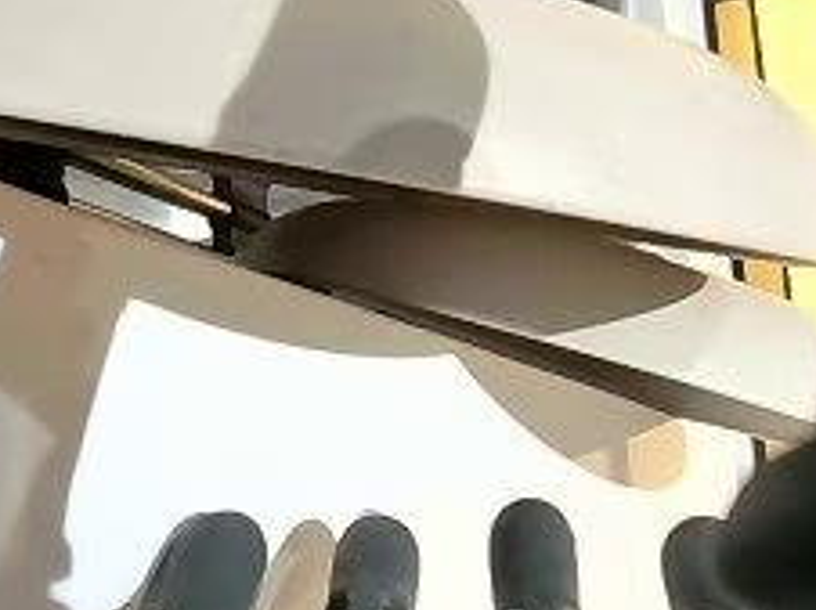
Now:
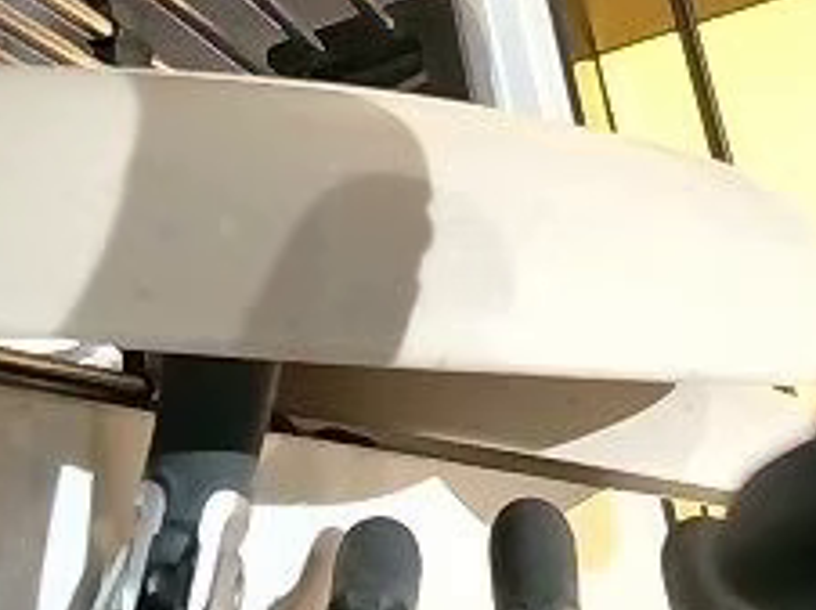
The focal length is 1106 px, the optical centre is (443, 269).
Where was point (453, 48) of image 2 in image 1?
out of view
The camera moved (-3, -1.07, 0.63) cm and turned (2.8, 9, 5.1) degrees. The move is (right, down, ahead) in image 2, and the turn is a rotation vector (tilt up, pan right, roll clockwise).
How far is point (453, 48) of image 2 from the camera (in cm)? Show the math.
In image 1: out of view, so can't triangulate
Estimated depth ≈ 44.3 cm
